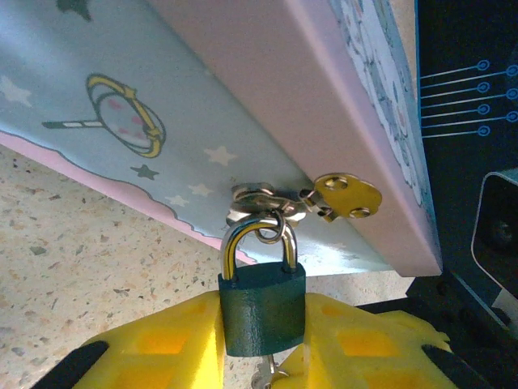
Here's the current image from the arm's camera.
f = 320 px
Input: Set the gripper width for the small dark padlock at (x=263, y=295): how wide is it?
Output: 24mm
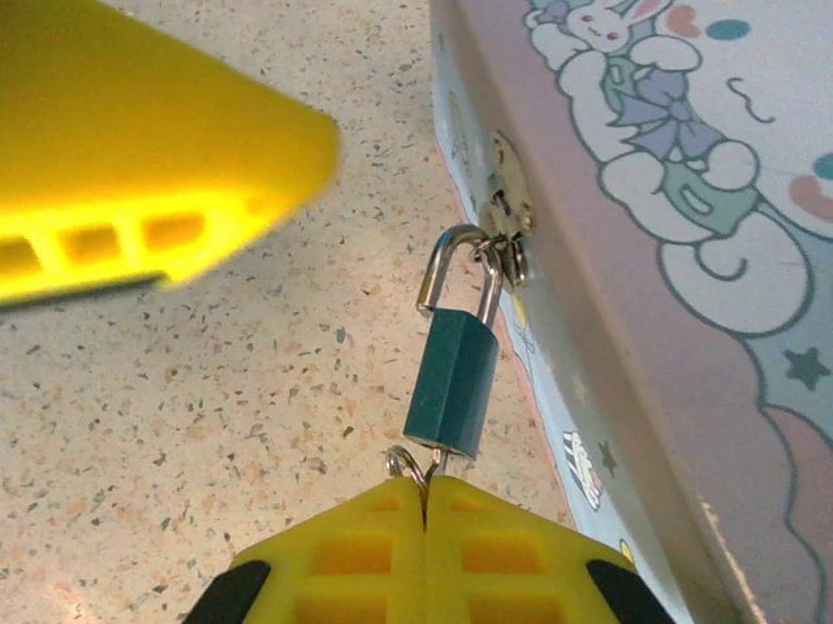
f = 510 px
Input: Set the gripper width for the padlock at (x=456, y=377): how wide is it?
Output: 14mm
